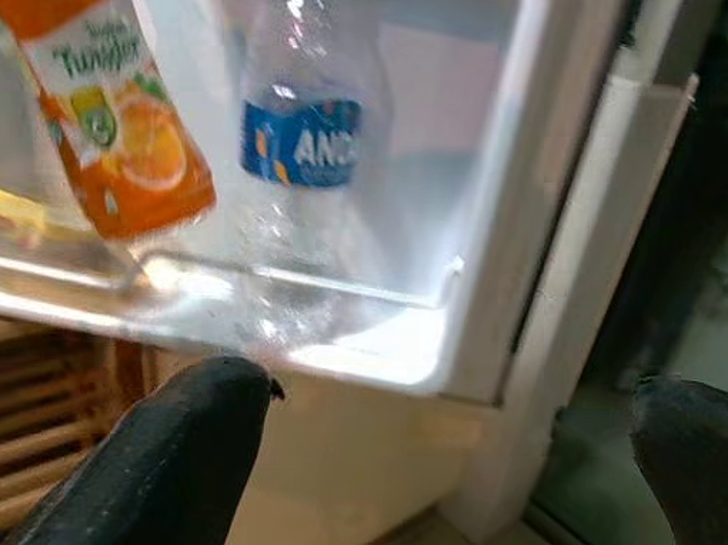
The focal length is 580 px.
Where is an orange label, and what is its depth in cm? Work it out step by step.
Location: (120, 126)
Edge pixels: (47, 127), (156, 70)
Size in the image = √((156 − 47)² + (127 − 70)²) = 123 px
Real size ≈ 5.0 cm
Distance = focal length × real size / size in the image = 580 × 5.0 / 123 = 23.6 cm
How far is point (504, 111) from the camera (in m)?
0.237
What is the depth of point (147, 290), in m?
0.315
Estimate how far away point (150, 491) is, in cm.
6.2
